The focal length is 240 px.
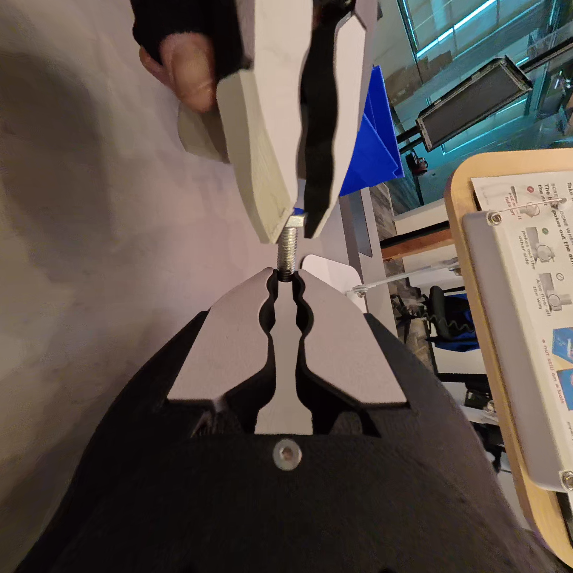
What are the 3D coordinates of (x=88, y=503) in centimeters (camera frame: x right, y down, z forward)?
(-3.8, 4.2, 4.6)

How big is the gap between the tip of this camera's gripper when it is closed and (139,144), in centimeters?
13.8

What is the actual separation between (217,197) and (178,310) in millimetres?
106

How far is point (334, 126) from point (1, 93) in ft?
0.535

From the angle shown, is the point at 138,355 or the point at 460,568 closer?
the point at 460,568

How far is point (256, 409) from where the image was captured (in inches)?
2.96

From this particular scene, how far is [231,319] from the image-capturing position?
92mm

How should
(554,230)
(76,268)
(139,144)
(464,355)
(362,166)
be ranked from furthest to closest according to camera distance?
1. (464,355)
2. (362,166)
3. (554,230)
4. (139,144)
5. (76,268)

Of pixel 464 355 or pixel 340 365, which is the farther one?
pixel 464 355

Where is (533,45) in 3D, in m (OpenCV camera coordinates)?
(4.133, -4.034, 4.019)

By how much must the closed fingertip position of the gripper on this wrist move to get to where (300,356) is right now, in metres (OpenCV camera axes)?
(0.004, 0.030, -0.067)

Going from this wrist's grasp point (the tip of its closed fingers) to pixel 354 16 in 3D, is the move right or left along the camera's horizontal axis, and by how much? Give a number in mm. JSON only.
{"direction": "right", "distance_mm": 28}

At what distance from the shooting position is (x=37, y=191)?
4.76 inches

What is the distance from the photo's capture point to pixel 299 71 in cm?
8.1

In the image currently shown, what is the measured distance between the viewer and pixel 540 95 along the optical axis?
4.063 metres

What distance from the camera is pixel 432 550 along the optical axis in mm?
39

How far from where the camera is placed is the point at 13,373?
0.338 feet

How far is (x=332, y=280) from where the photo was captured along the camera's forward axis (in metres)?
0.334

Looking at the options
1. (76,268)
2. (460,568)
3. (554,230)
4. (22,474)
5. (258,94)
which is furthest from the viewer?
(554,230)

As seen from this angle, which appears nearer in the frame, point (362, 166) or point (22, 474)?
point (22, 474)

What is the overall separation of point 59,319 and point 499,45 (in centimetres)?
737.4

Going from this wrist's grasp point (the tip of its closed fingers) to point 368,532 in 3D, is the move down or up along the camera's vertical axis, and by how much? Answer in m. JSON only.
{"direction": "down", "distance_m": 0.049}

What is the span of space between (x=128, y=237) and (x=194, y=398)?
12.7cm

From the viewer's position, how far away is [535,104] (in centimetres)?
417.1

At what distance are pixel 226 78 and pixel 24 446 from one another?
0.529ft

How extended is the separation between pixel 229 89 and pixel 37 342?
13.4 cm

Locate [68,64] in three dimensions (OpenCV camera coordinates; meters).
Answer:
(-0.129, -0.132, 0.143)
